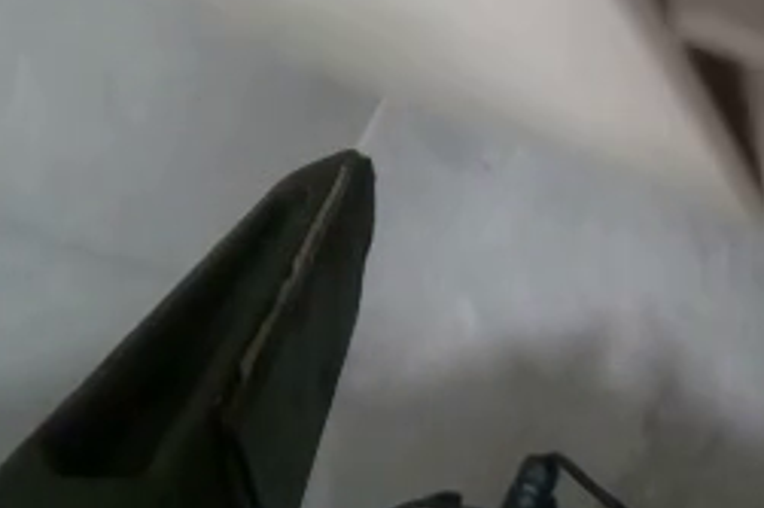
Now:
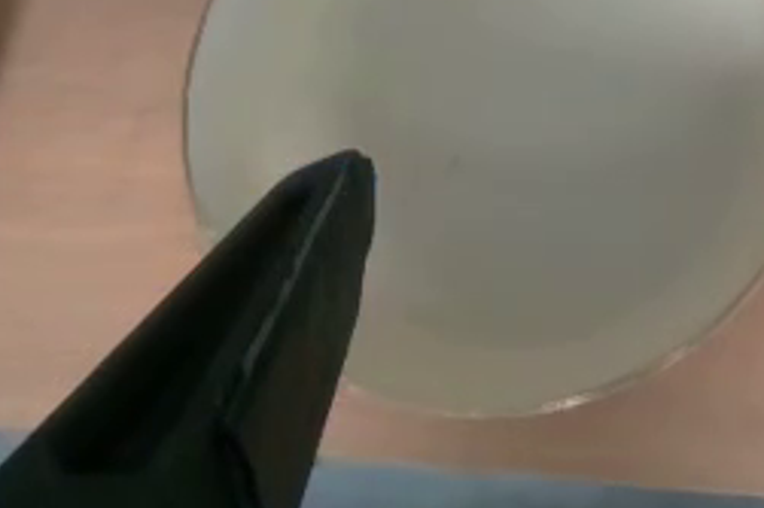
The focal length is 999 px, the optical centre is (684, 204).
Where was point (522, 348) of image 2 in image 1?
out of view
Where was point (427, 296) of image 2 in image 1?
out of view
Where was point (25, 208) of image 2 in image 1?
out of view
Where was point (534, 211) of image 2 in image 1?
out of view
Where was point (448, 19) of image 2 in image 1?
out of view
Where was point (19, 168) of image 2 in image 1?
out of view
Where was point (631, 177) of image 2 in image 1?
out of view
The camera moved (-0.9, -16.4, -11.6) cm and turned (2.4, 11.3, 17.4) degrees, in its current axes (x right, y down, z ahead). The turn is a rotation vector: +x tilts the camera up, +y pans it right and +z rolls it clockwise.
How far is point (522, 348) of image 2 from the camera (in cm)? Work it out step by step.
In image 1: out of view, so can't triangulate
Depth by eye ~ 20.5 cm
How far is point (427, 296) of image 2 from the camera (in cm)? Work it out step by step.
In image 1: out of view, so can't triangulate
Depth by eye ~ 21.2 cm
